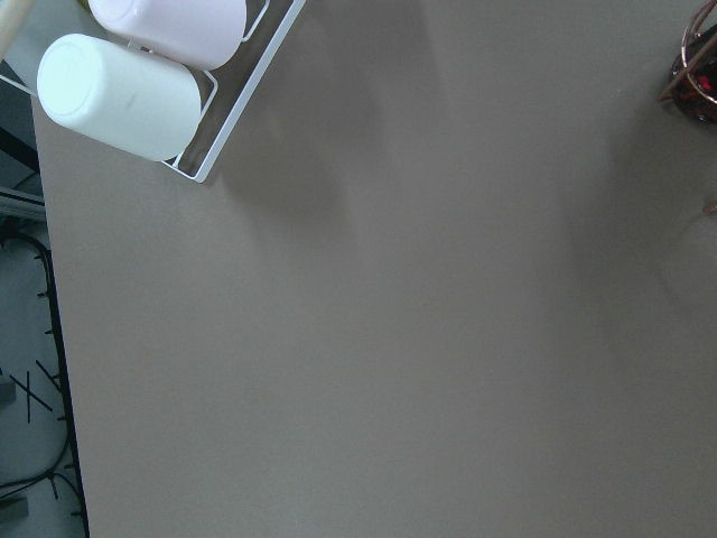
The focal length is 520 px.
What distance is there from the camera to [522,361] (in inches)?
15.86

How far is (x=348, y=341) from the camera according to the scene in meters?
0.434

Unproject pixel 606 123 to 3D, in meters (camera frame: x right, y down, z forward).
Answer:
(0.191, -0.114, 0.401)

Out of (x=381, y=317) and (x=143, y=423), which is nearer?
(x=381, y=317)

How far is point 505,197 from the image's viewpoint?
1.359 ft

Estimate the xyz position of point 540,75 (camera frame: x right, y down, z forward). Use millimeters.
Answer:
(145, -156, 415)

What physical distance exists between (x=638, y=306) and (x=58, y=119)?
41.8 cm

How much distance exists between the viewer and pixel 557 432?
39.4 cm

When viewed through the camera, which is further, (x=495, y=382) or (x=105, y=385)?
(x=105, y=385)

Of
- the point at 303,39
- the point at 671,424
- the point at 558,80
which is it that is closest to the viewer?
the point at 671,424

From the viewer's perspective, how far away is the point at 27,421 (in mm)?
1390

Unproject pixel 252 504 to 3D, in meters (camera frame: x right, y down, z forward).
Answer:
(-0.090, 0.198, 0.442)

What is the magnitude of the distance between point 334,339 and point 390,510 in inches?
5.65

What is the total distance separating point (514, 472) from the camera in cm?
39.8

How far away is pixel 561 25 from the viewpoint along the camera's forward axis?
1.357ft

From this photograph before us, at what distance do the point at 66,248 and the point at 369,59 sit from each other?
0.335 meters

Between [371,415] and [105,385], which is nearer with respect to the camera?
[371,415]

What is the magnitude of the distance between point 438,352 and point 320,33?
29.4cm

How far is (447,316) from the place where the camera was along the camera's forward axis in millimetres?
418

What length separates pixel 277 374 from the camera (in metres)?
0.446

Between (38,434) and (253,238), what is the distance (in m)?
1.280

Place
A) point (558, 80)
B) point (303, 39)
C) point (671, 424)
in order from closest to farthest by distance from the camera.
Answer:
point (671, 424)
point (558, 80)
point (303, 39)

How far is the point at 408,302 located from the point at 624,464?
199 mm
